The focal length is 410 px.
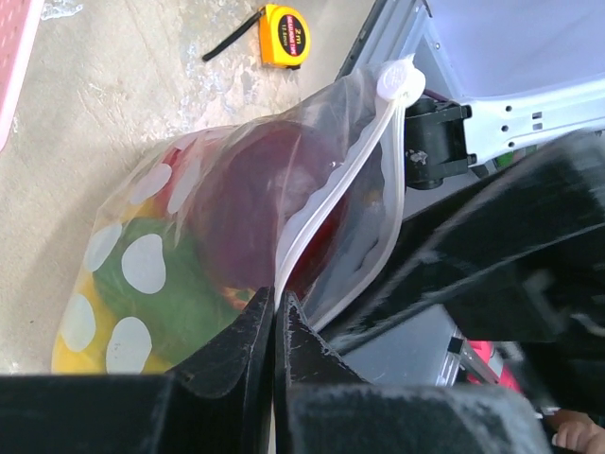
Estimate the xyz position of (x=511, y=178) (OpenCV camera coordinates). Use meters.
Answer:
(0.054, -0.013, 0.105)

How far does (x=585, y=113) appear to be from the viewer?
379mm

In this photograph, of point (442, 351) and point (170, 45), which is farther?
point (442, 351)

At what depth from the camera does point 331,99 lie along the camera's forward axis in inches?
6.28

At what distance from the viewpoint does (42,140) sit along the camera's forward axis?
27.7cm

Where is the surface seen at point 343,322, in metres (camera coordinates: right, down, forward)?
(0.014, 0.033, 0.142)

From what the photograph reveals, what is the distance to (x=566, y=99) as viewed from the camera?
1.241 feet

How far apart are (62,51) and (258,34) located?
0.619 ft

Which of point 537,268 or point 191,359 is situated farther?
point 537,268

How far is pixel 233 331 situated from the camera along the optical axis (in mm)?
99

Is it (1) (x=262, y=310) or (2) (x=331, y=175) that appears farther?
(2) (x=331, y=175)

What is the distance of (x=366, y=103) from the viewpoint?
0.148 metres

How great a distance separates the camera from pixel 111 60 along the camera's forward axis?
0.306m

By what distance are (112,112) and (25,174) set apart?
0.251ft

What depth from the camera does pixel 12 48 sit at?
0.203m

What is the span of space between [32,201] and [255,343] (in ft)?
0.843

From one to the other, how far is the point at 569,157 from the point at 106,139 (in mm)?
305
